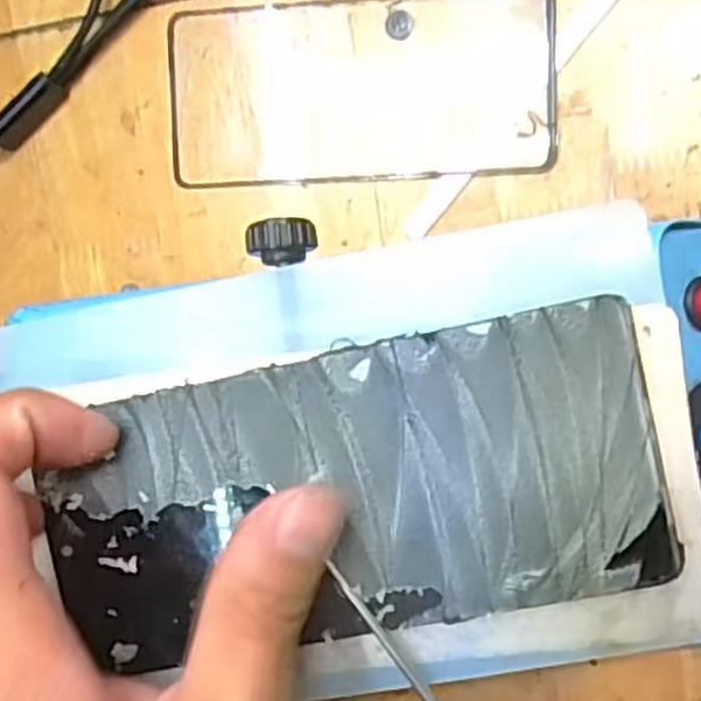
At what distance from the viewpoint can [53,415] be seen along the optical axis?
0.610 feet

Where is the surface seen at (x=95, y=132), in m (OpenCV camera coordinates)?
(-0.105, -0.089, 0.343)

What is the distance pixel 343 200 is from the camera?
13.09 inches

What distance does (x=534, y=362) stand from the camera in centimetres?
18.9

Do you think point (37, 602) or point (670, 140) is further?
point (670, 140)

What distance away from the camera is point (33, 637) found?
16.3cm

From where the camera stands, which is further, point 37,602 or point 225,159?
point 225,159

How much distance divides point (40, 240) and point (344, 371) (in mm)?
205

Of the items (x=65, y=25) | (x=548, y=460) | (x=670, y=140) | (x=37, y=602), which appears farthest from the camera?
(x=65, y=25)

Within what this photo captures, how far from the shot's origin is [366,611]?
196 millimetres

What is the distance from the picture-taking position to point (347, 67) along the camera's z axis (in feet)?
1.079

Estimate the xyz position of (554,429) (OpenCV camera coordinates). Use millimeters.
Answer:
(48, 19, 188)

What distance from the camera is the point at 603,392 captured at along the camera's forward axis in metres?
0.186

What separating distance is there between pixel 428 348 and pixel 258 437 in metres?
0.048

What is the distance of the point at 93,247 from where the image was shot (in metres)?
0.348

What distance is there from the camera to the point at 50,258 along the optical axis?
34.8cm

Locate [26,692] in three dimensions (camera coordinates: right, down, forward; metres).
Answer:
(-0.063, 0.067, 0.159)

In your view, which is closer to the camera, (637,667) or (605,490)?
(605,490)

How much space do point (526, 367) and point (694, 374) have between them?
9.3 cm

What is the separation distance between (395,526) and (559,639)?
0.159 feet

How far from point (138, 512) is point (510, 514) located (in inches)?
3.66

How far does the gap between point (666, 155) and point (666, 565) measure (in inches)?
7.28

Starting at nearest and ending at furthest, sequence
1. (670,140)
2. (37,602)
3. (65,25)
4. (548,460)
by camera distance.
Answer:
(37,602), (548,460), (670,140), (65,25)
